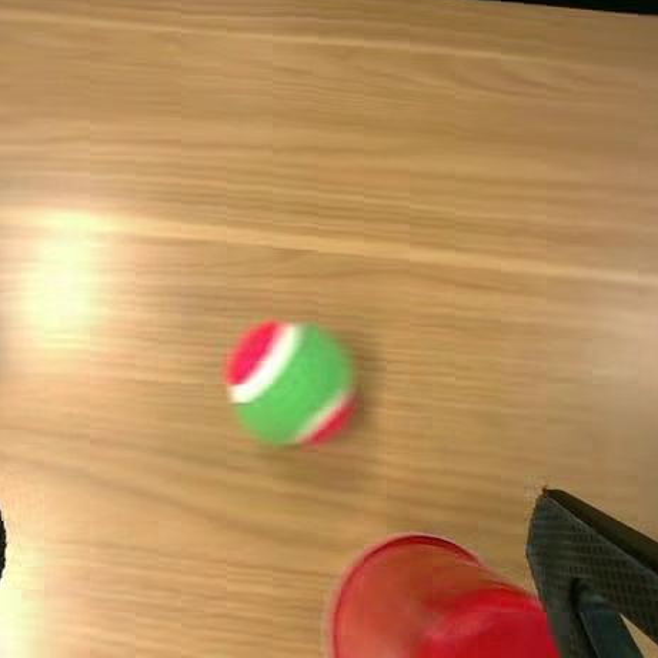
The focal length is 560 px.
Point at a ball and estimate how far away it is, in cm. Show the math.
Position in the image: (290, 373)
Endpoints: (227, 382), (354, 382)
Size in the image = 354 − 227 = 127 px
Physical size ≈ 6.4 cm
Distance = focal length × physical size / size in the image = 560 × 6.4 / 127 = 28.2 cm
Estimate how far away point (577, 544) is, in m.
0.080
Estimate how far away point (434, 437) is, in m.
0.315
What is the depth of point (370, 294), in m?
0.346
